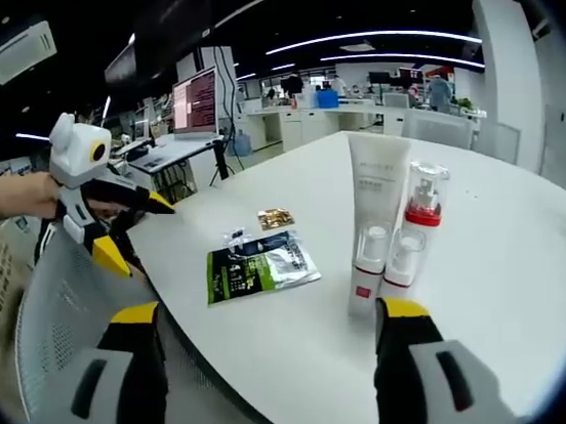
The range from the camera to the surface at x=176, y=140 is 0.8 m.
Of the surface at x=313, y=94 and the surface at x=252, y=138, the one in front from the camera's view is the surface at x=313, y=94.
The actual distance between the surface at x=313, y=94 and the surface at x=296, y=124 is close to 0.5 m.
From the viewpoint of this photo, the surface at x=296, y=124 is 2.8 m away.
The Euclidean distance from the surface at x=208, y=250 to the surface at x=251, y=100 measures 3.7 m.
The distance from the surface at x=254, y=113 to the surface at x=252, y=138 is 0.5 m.
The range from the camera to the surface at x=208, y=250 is 0.4 m.
